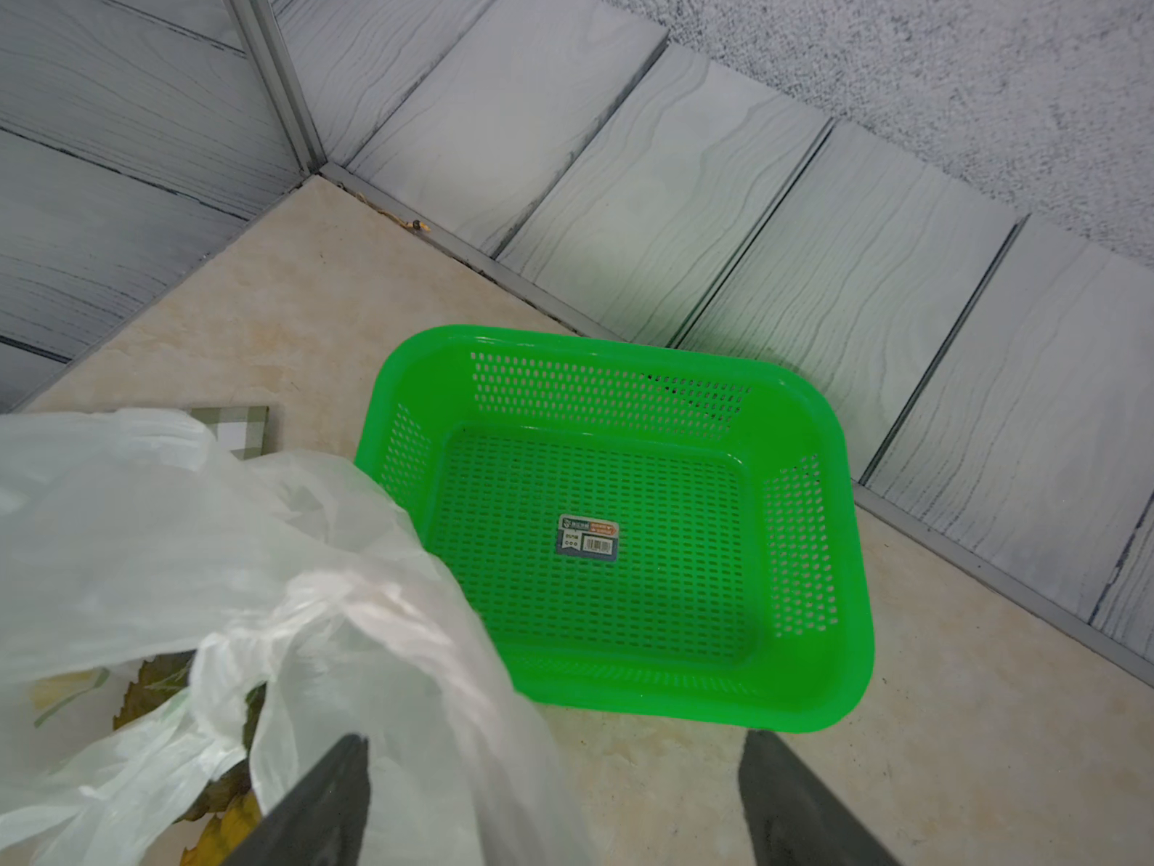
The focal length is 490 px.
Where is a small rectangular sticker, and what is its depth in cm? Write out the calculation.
Pixel: (586, 537)
Endpoints: (556, 533), (618, 542)
Size in pixels = √((618 - 556)² + (542 - 533)²) = 63 px
Actual size ≈ 5.5 cm
Distance = focal length · actual size / size in pixels = 490 · 5.5 / 63 = 42.8 cm
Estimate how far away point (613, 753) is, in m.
0.376
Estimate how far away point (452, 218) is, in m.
0.550
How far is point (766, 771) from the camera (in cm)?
8.2
